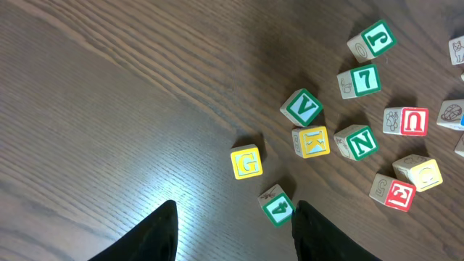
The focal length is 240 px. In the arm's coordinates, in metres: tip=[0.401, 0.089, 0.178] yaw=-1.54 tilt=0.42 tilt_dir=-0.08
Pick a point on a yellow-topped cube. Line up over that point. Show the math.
Yellow-topped cube: at (245, 158)
Where the gripper would land: (224, 153)
Error right in the image ≈ 0.021 m
Error up in the image ≈ -0.001 m
Image right, in the arm's axes = (cos(yaw), sin(yaw)) = (cos(-1.54), sin(-1.54)) = (0.031, -1.000)
Image up, in the arm's axes = (-sin(yaw), cos(yaw)) = (1.000, 0.031)
Move = error right · image right + error up · image up = 0.021 · (0.031, -1.000) + (-0.001) · (1.000, 0.031) = (0.000, -0.021) m
Goal = tip + move = (0.401, 0.089) + (0.000, -0.021) = (0.401, 0.068) m
Length of the move = √(0.000² + (-0.021)²) = 0.021 m
Lined up before moving (within 0.02 m)? 0.021 ≥ 0.02, so no
